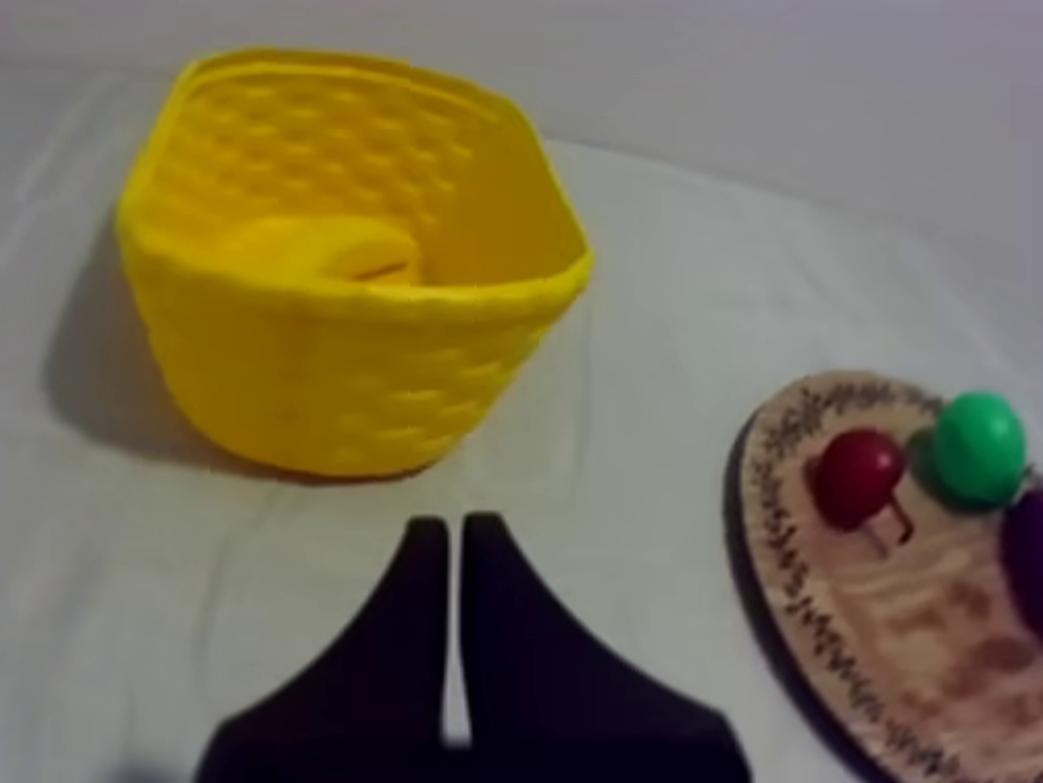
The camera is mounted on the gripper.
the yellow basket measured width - 17.7 cm
